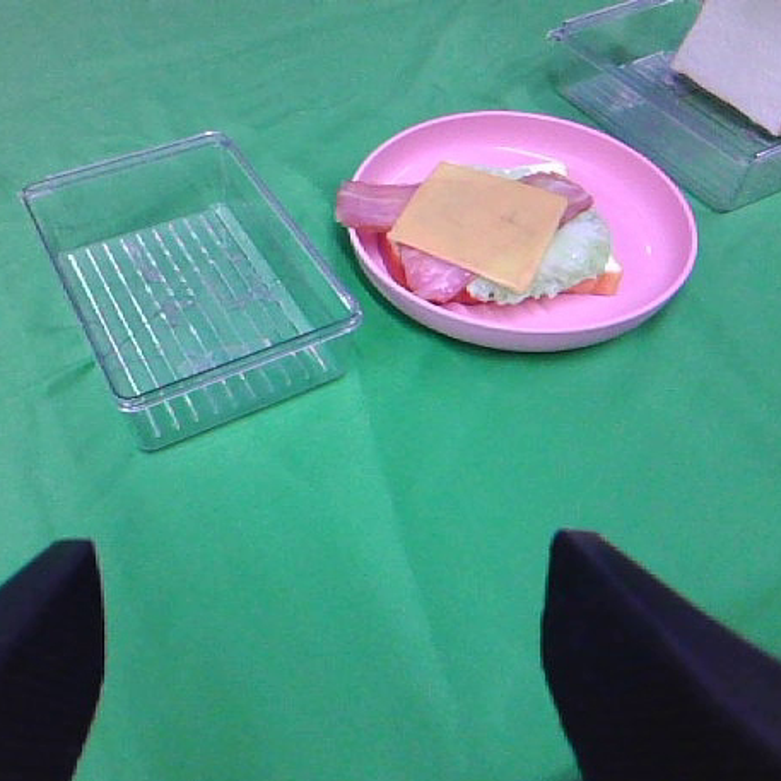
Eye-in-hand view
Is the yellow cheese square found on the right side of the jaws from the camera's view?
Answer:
Yes
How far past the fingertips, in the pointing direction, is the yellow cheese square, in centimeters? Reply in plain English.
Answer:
38.8 cm.
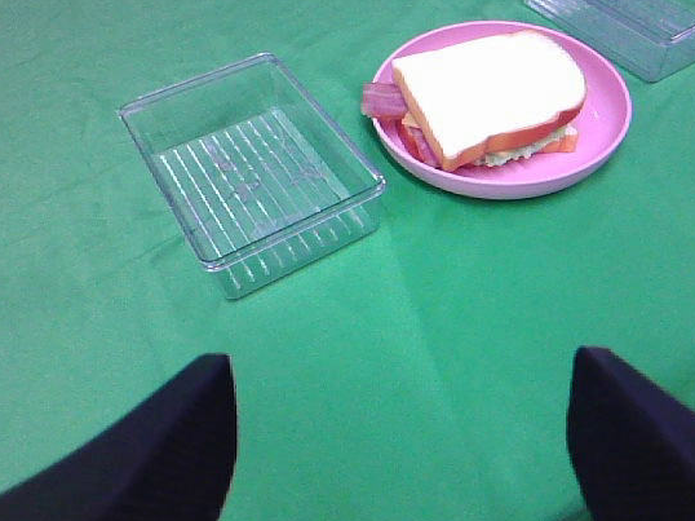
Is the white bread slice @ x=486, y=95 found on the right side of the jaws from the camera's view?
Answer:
Yes
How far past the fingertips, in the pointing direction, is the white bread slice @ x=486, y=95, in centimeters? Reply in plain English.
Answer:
39.3 cm.
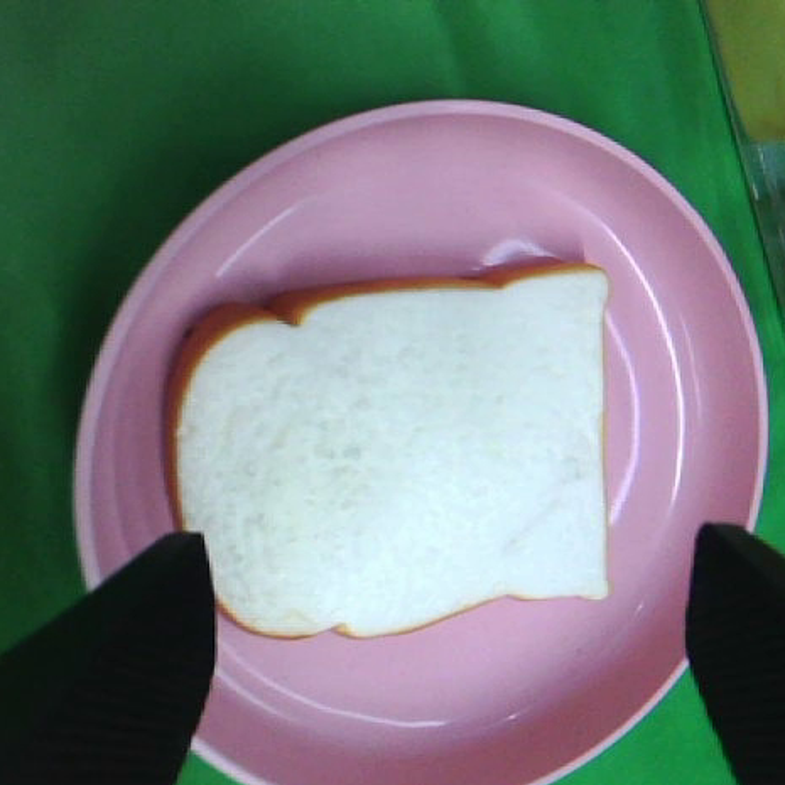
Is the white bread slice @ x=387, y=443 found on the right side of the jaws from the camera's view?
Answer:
No
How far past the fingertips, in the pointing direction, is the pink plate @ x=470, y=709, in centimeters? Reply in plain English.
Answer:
11.1 cm.
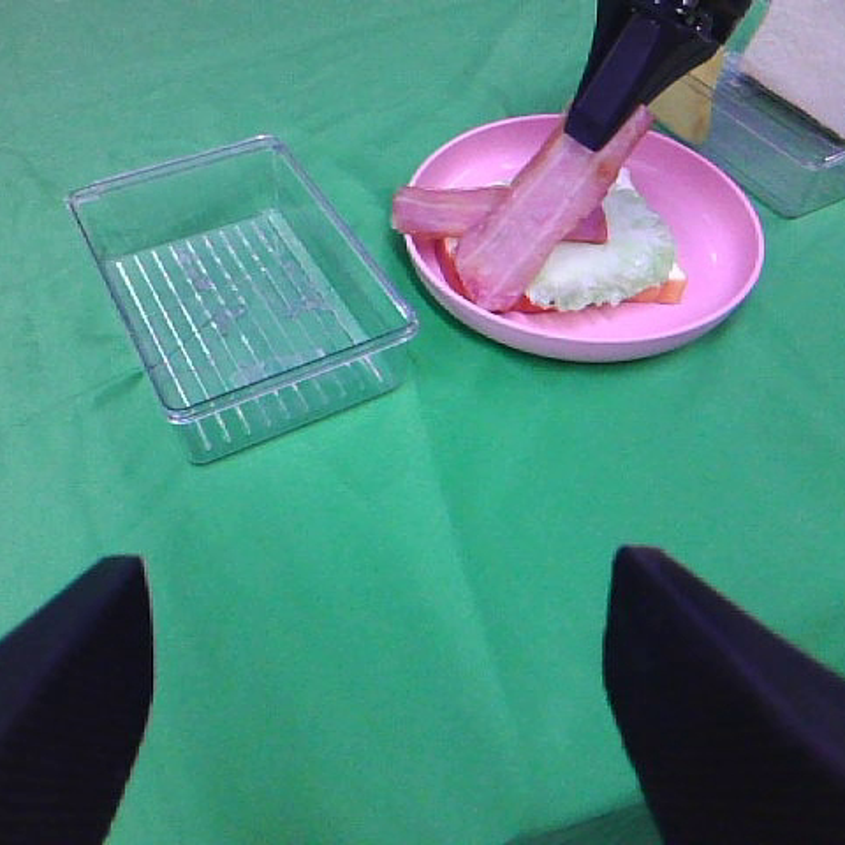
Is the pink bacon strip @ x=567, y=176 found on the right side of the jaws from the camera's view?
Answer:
Yes
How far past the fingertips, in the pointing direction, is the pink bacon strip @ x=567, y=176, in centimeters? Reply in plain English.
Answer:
37.0 cm.
